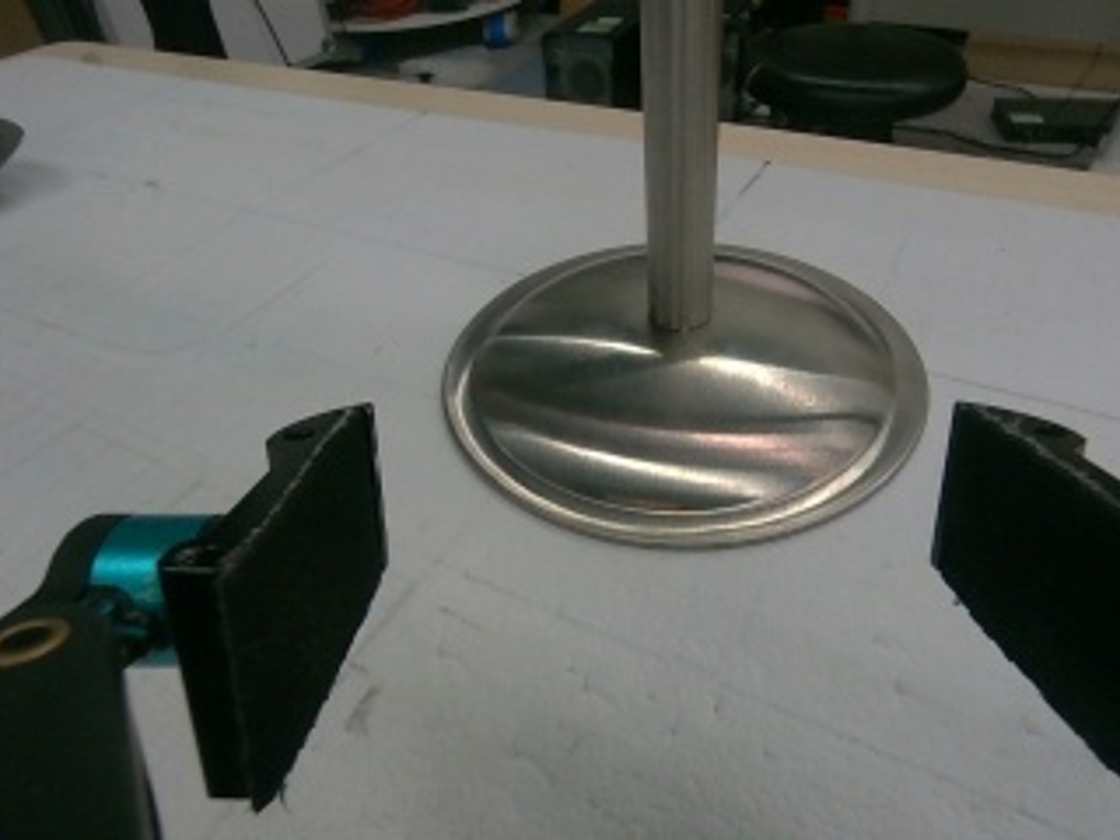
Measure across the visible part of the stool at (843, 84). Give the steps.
Actual size ~ 28.7 cm
Opposite edges: (747, 84), (964, 84)
Apparent size = 964 - 747 = 217 px
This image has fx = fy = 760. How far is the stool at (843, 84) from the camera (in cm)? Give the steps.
Distance = focal length * actual size / apparent size = 760 * 28.7 / 217 = 100.5 cm
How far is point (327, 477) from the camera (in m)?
0.085
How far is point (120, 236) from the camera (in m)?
0.337
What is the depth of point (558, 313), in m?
0.259
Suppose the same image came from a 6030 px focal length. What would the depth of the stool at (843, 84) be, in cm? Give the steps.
Distance = focal length * actual size / apparent size = 6030 * 28.7 / 217 = 797.5 cm
